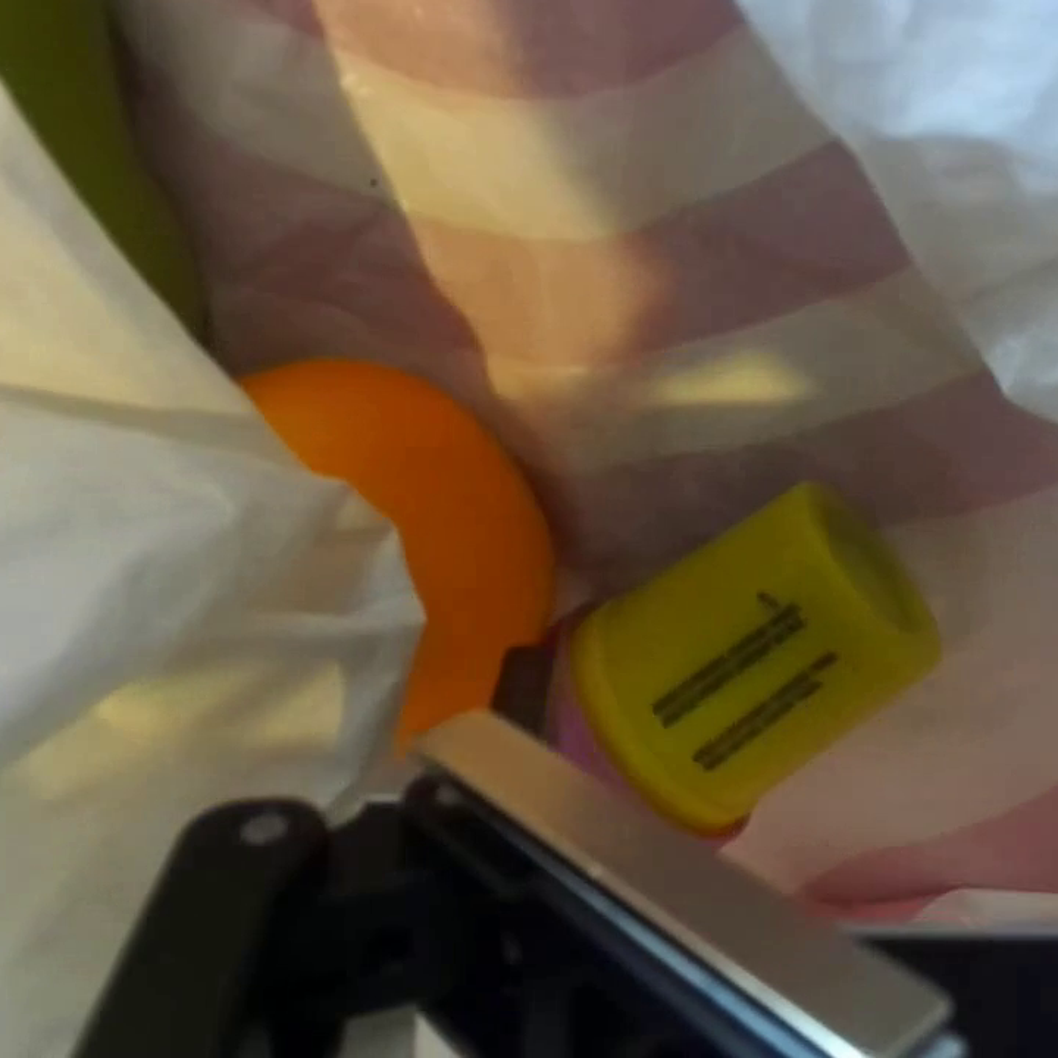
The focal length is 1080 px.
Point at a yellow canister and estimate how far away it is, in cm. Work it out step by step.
Position in the image: (735, 663)
Opposite edges: (610, 760), (883, 542)
Span in pixels = √((883 − 610)² + (760 − 542)²) = 349 px
Physical span ≈ 6.1 cm
Distance = focal length × physical span / span in pixels = 1080 × 6.1 / 349 = 18.9 cm
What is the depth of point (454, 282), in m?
0.193
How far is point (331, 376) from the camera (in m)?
0.196
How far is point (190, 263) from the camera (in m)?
0.199
